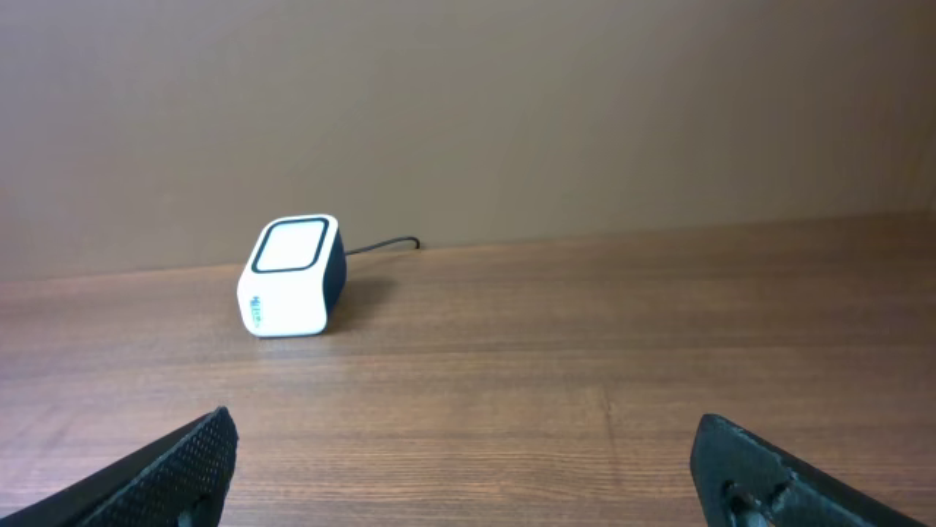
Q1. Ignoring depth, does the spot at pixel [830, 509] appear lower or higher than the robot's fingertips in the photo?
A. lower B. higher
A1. A.

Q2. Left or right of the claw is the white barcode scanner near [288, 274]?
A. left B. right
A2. A.

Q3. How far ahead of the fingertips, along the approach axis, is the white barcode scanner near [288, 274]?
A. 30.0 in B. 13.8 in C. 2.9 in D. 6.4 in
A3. B.

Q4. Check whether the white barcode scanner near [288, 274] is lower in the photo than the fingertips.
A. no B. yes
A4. A.

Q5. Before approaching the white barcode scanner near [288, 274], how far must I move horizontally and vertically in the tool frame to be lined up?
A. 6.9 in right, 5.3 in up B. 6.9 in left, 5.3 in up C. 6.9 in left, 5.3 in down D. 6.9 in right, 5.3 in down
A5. C.

